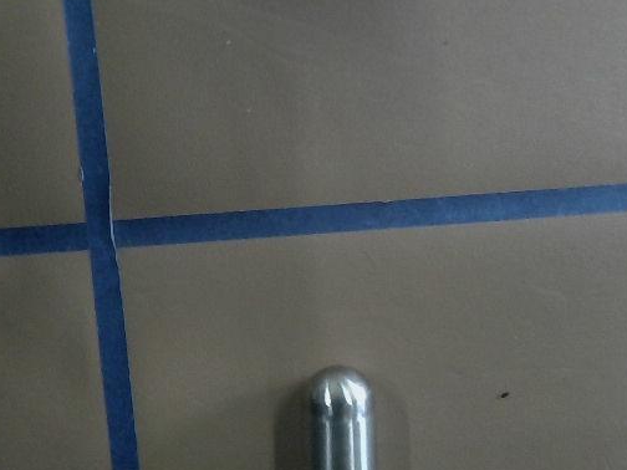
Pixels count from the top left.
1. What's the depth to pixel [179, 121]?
approx. 20.0 centimetres
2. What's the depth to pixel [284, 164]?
approx. 20.0 centimetres
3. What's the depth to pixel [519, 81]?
approx. 19.4 centimetres
